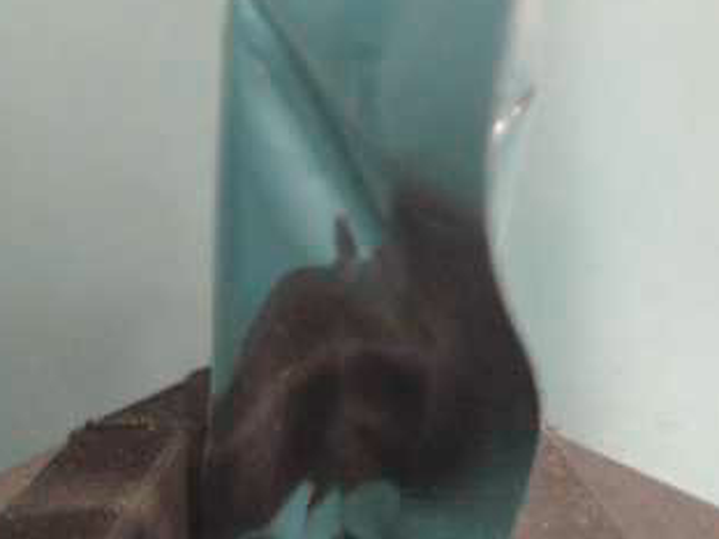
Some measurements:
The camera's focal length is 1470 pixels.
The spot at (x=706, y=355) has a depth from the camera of 189 mm.
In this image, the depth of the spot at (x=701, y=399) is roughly 186 mm.
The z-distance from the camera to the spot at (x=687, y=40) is 211 mm.
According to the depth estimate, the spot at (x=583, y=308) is 189 mm from the camera.
